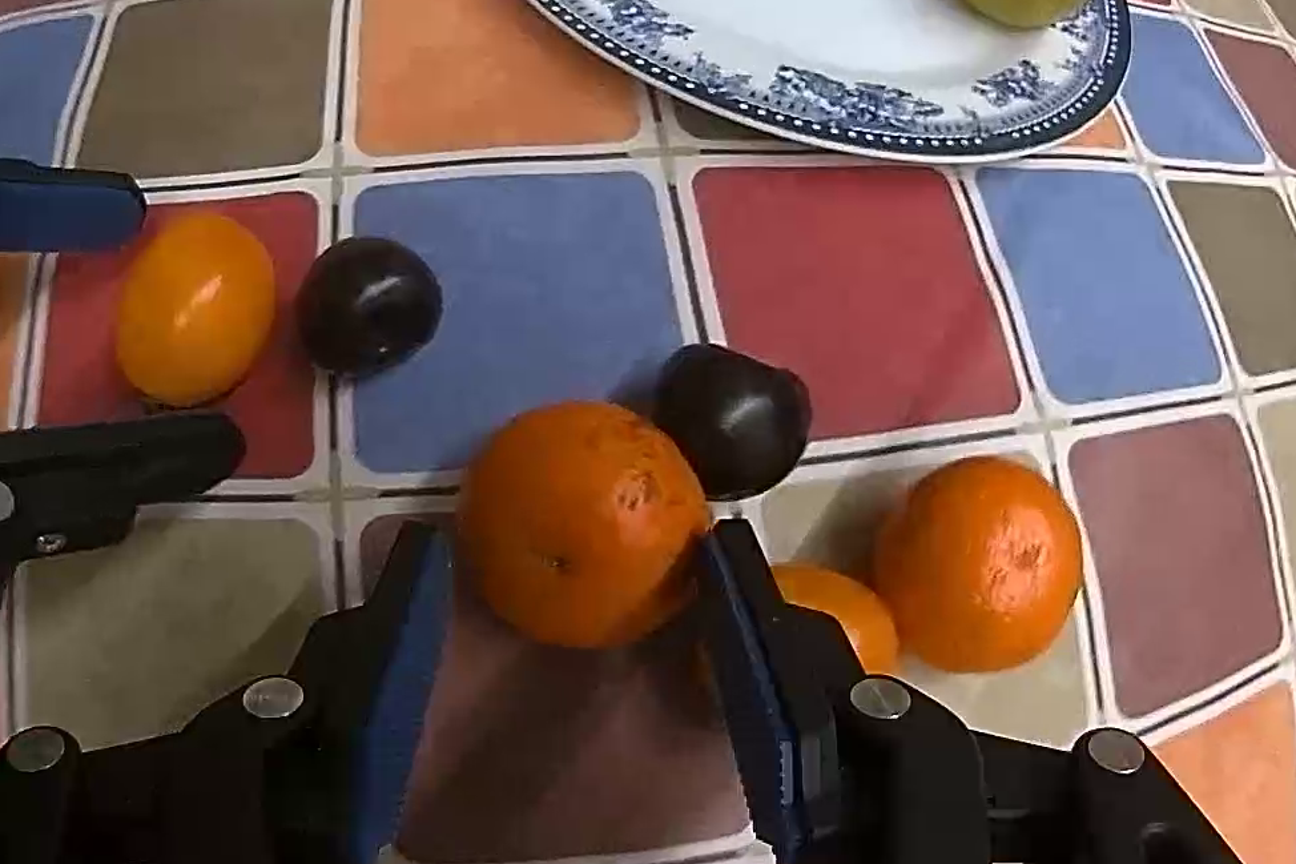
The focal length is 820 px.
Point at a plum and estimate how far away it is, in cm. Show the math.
Pixel: (731, 417)
Opposite edges: (689, 347), (784, 480)
Span in pixels = sqrt((784 - 689)**2 + (480 - 347)**2) = 163 px
Physical span ~ 3.0 cm
Depth = focal length * physical span / span in pixels = 820 * 3.0 / 163 = 15.1 cm
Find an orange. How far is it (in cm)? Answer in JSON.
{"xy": [583, 525], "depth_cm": 11.9}
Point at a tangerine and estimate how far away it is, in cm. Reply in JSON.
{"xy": [982, 562], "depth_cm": 12.2}
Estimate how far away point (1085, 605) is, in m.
0.149
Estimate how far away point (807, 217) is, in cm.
18.5
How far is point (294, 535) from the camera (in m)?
0.149
